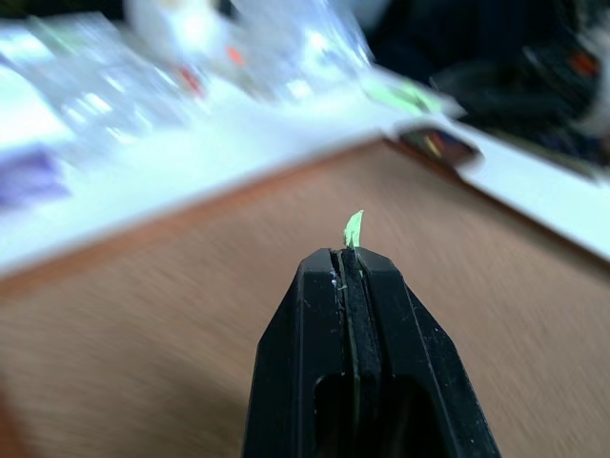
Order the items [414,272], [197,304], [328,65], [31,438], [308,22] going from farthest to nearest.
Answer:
[328,65] → [308,22] → [414,272] → [197,304] → [31,438]

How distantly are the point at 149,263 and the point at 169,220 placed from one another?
4.1 cm

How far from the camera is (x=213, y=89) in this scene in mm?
472

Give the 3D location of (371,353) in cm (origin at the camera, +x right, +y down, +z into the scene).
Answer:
(1.1, 2.0, 6.0)

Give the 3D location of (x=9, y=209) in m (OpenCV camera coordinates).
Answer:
(-0.191, -0.014, 0.238)

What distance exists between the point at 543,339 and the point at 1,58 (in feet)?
1.346

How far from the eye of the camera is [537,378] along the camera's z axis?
0.216m

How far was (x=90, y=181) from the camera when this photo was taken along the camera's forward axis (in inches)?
11.13

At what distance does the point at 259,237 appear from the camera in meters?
0.260

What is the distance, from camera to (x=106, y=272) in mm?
211

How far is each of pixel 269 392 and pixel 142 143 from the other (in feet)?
1.082

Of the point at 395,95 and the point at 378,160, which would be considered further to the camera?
the point at 395,95

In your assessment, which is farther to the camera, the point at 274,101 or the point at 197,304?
the point at 274,101

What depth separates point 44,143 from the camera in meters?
0.221

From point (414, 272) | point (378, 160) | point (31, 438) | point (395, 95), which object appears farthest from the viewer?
point (395, 95)

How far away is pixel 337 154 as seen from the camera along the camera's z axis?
0.386 m

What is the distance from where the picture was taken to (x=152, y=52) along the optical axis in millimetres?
497

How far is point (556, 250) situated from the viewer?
1.086ft

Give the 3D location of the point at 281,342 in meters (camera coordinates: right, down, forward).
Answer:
(-0.004, 0.019, 0.064)

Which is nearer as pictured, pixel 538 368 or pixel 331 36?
pixel 538 368

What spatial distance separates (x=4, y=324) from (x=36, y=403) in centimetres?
4.7

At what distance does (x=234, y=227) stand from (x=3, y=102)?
0.159m

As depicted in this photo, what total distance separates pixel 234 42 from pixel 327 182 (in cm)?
27.8
